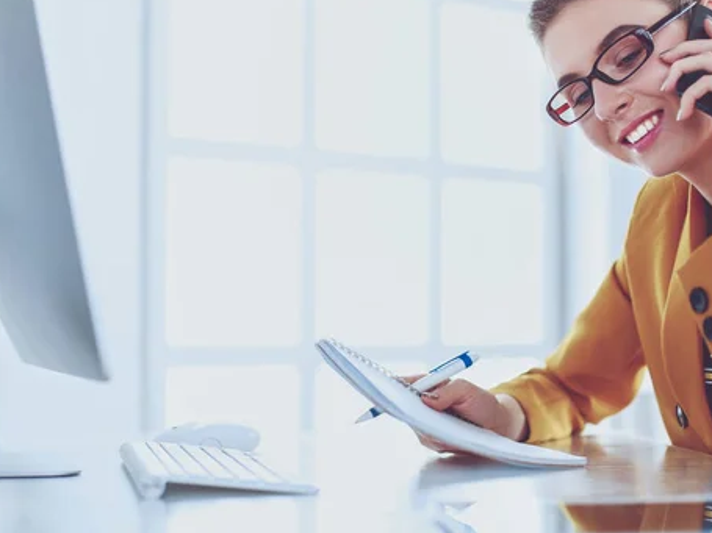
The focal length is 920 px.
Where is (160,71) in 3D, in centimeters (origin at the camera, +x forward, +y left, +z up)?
(211, 45, 45)

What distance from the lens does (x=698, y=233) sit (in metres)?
1.19

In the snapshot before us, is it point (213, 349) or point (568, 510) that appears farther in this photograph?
point (213, 349)

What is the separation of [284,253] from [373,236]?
0.28m

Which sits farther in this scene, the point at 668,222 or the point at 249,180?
the point at 249,180

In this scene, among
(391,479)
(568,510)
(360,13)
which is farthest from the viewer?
(360,13)

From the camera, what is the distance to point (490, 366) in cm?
272

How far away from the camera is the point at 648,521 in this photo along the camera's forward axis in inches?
24.6

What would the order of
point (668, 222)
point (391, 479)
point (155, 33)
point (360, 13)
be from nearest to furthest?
point (391, 479) → point (668, 222) → point (155, 33) → point (360, 13)

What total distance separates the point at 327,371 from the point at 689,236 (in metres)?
1.37

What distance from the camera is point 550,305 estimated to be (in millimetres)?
2801

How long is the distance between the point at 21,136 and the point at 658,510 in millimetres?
546

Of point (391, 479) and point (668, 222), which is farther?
point (668, 222)

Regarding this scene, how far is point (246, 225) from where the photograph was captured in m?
2.32

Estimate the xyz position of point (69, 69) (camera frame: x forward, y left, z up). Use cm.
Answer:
(198, 61, 42)

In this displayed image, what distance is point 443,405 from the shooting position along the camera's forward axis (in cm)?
107

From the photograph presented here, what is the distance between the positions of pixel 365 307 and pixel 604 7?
144cm

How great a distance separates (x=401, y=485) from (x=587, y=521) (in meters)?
0.24

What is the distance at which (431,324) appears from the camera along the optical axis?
8.53 ft

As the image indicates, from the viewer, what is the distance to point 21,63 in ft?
2.17

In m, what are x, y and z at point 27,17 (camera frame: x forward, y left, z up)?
(0.64, 0.23, 0.17)

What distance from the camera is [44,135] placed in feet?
2.15

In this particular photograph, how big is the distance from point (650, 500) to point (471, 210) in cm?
202
